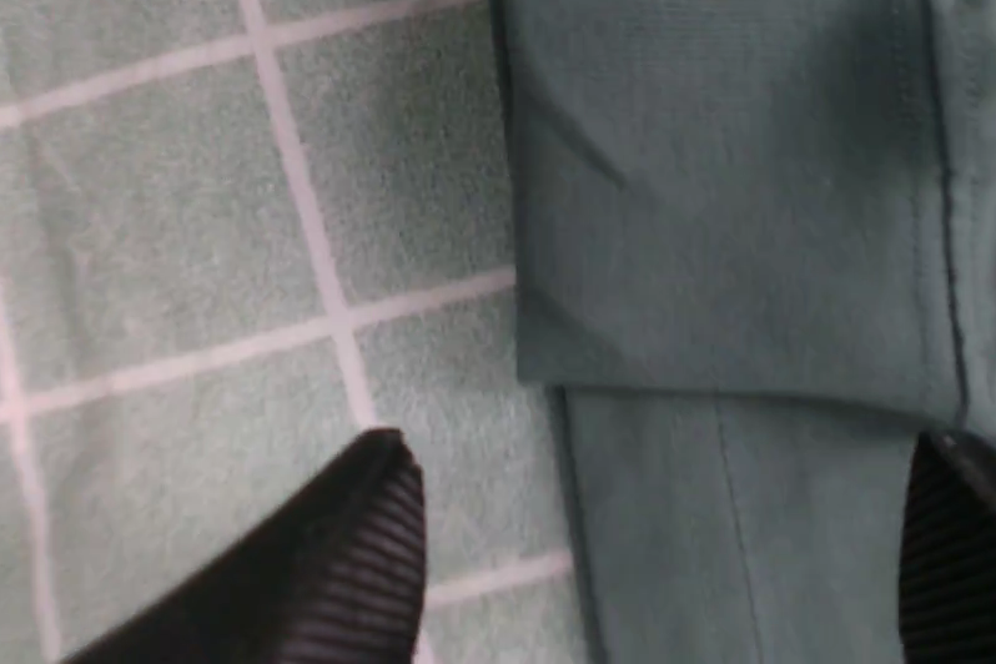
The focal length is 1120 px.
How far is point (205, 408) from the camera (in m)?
0.153
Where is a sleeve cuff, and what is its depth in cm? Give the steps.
Pixel: (713, 140)
Endpoints: (505, 113), (935, 76)
Span in pixels = √((935 - 505)² + (113 - 76)²) = 432 px
Real span ≈ 5.8 cm
Distance = focal length × real span / span in pixels = 1120 × 5.8 / 432 = 15.0 cm
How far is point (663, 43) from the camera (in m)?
0.154
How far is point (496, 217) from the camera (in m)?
0.154
